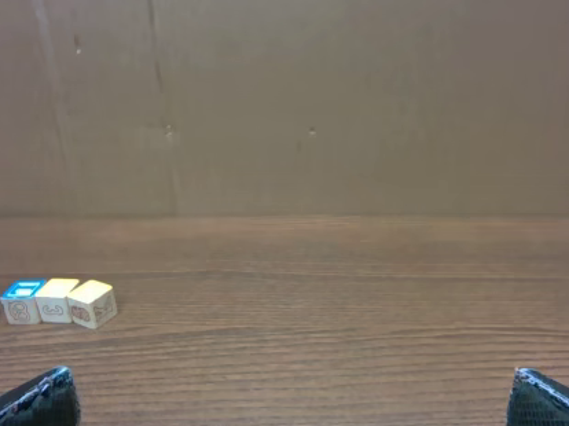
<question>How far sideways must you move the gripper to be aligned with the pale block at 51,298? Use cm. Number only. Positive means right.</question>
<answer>-21.9</answer>
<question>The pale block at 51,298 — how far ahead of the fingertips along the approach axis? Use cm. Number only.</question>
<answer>26.8</answer>
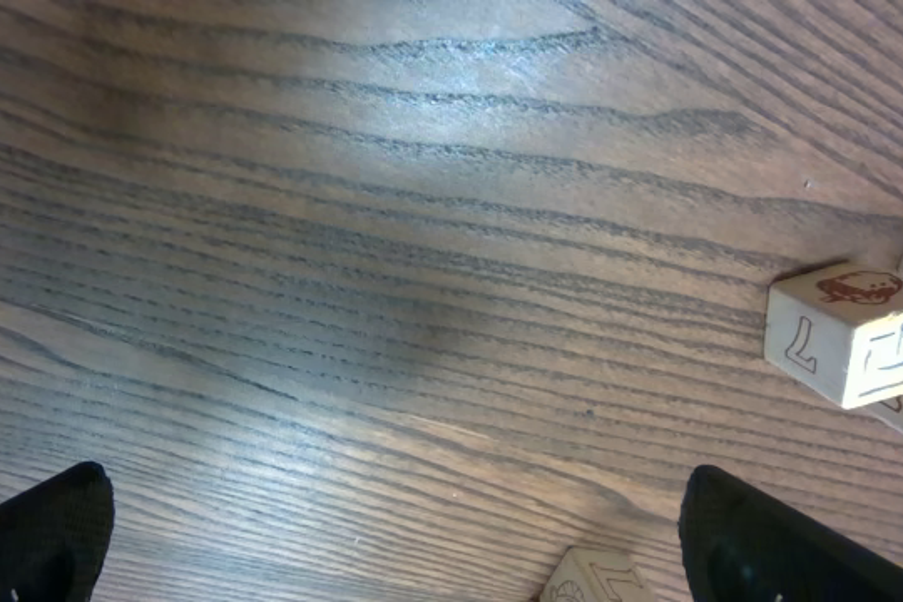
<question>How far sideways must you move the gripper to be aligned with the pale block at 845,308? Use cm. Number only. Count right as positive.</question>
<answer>13.0</answer>
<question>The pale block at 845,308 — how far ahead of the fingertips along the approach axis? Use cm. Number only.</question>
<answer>6.6</answer>
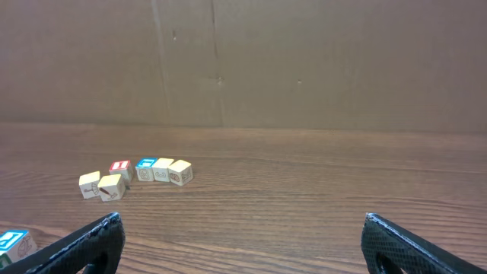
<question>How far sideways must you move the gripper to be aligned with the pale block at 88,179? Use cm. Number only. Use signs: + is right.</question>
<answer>-25.5</answer>
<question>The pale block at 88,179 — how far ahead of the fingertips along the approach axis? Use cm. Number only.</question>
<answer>26.6</answer>
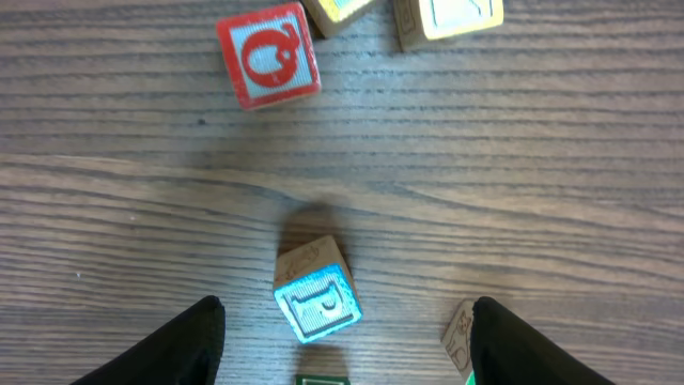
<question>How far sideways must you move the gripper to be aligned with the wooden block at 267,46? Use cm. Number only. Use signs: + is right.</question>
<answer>-2.5</answer>
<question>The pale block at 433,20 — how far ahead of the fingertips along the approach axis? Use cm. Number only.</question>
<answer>6.2</answer>
